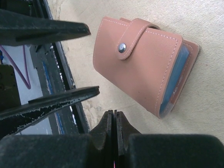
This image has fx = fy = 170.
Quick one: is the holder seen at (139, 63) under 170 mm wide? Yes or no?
yes
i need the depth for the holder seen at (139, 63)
152 mm
